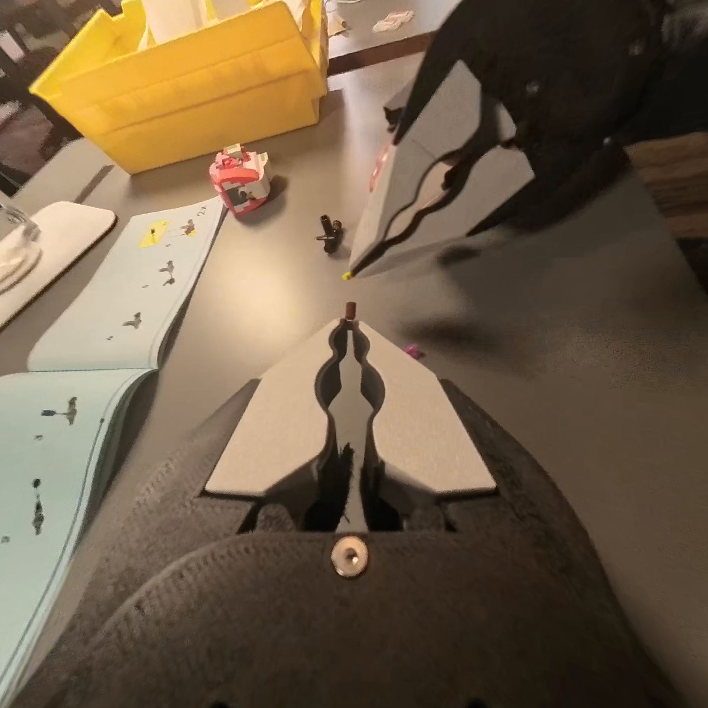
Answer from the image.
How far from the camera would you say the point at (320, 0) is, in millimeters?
376 mm
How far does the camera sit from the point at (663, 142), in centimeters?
107.9 cm
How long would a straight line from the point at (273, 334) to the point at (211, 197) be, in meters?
0.214 m
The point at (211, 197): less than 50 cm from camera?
Yes
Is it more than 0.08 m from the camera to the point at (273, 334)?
Yes
